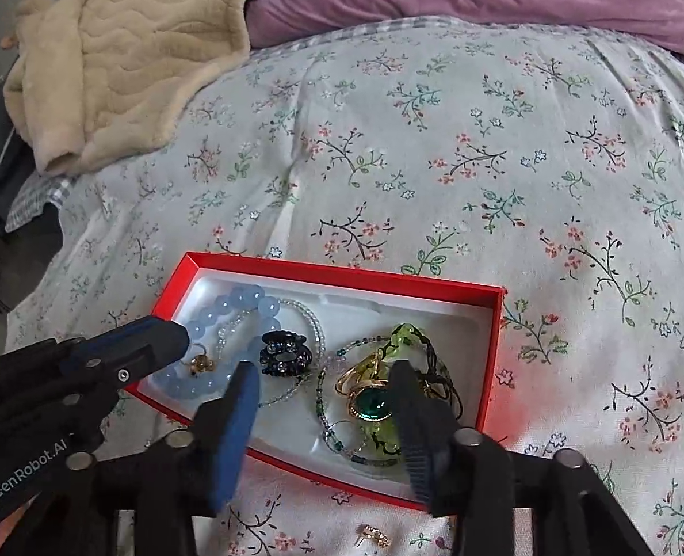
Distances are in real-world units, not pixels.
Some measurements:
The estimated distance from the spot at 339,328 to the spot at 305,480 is 91 millimeters.
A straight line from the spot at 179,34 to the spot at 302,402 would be 615 millimeters long.
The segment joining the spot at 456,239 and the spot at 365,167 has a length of 110 millimeters.
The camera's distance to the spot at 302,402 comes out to 168 millimeters.
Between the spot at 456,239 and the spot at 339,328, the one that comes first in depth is the spot at 339,328.
